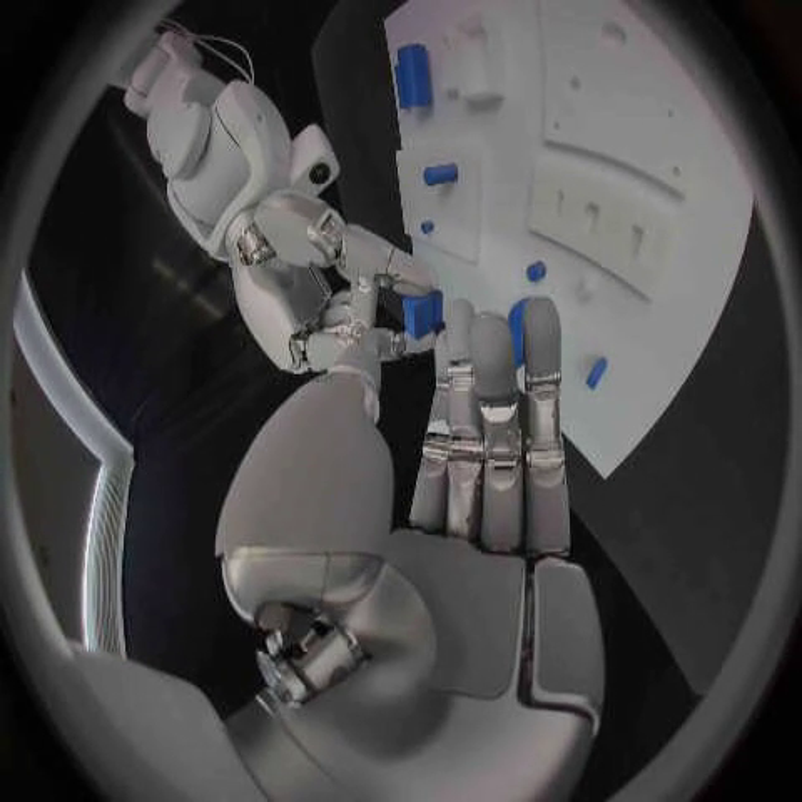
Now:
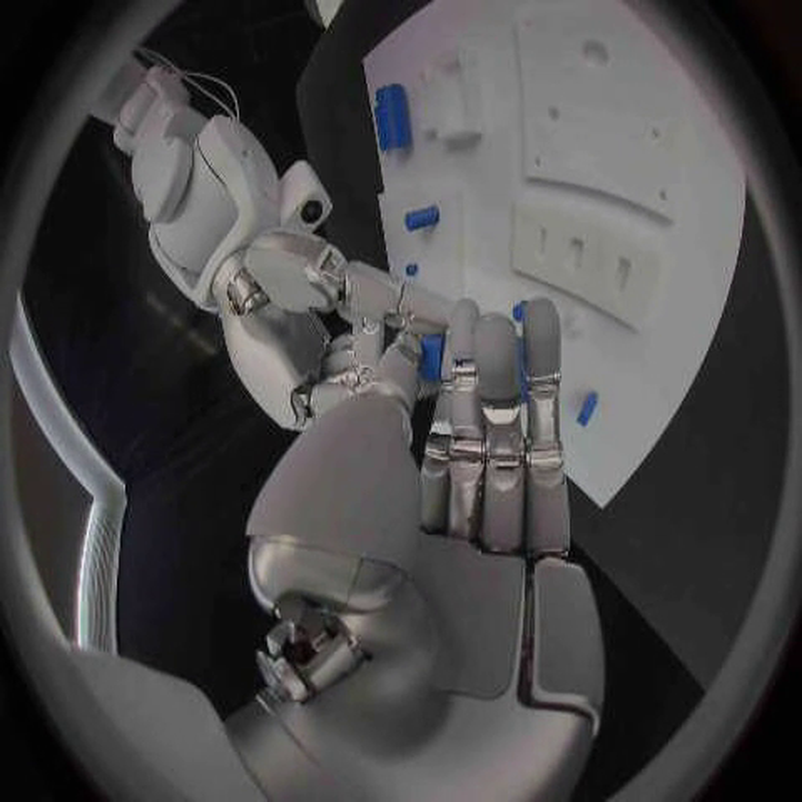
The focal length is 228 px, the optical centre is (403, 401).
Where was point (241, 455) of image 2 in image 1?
[247, 413]
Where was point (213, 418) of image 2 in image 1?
[219, 377]
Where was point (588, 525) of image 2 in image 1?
[590, 493]
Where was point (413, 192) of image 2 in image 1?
[432, 149]
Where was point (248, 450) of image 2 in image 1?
[254, 408]
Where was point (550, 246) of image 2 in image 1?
[566, 209]
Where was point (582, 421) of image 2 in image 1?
[590, 384]
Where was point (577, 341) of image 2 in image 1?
[589, 305]
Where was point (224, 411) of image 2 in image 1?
[231, 370]
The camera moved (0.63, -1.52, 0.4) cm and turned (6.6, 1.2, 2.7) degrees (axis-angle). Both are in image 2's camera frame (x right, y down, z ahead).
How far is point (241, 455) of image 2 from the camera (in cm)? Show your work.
Same point in image 1: (247, 413)
Lens distortion: too large to triangulate
Estimated depth ≈ 80.8 cm
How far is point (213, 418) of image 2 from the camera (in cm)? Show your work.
Same point in image 1: (219, 377)
Lens distortion: too large to triangulate
Estimated depth ≈ 95.0 cm
